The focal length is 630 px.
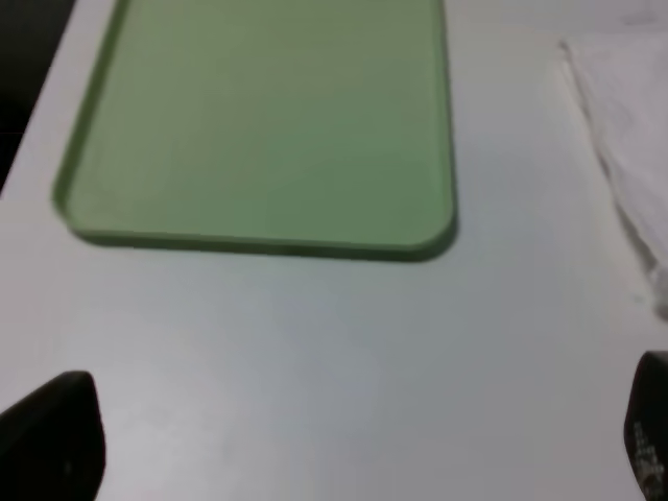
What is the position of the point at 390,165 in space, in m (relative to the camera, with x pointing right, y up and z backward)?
(0.036, 0.051, -0.396)

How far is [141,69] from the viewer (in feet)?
1.453

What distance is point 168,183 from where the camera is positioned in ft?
1.287

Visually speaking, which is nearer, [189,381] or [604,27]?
[189,381]

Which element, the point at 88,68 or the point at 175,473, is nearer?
the point at 175,473

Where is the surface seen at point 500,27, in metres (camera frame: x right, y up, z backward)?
(0.121, 0.158, -0.462)

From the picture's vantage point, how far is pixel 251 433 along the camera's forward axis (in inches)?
12.57

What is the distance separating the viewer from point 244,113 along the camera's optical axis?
42.0 cm

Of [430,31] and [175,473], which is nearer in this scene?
[175,473]

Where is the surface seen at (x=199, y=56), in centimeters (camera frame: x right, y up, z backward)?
(-9.3, 13.3, -44.7)

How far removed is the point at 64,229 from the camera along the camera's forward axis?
0.384m

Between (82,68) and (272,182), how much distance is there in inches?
6.81

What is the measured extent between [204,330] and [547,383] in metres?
0.184

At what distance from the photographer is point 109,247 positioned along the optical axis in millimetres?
377

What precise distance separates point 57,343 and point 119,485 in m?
0.086

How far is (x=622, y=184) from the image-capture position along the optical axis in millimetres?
403

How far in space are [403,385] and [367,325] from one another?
38 millimetres

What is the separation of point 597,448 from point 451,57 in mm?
270

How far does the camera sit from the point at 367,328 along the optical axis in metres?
0.346

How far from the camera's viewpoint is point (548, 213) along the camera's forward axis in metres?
0.381

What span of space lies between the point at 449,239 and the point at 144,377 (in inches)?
7.32
